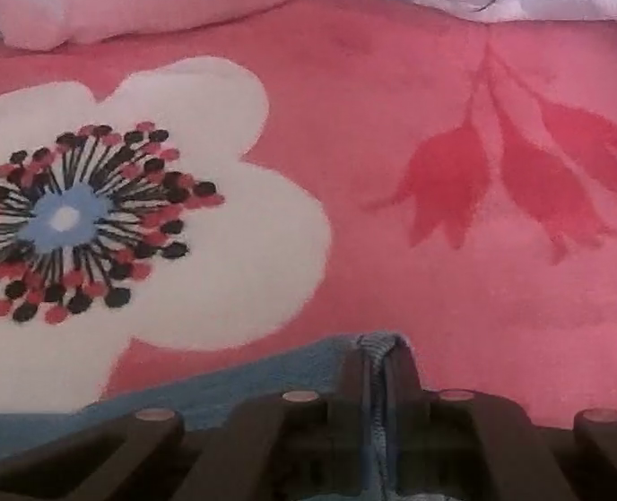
[request] Looking at this photo, what's the depth of pixel column 132, row 446?
[reply] 8.1 centimetres.
[request] I'm trying to tell which is farther from the camera, pixel column 289, row 131 or pixel column 495, row 231.
[reply] Pixel column 289, row 131.
[request] Estimate the camera's range to pixel column 313, row 410.
[reply] 9.7 centimetres.
[request] What's the z-distance of pixel column 83, row 489 from the camera?
[reply] 6.9 centimetres.
[request] Find the real distance, not the image one, between pixel column 83, row 489 and pixel column 289, row 131.
[reply] 25.9 centimetres.
[request] How much greater is the camera distance to pixel column 318, row 196 than to pixel column 59, row 431?
[reply] 7.4 centimetres.
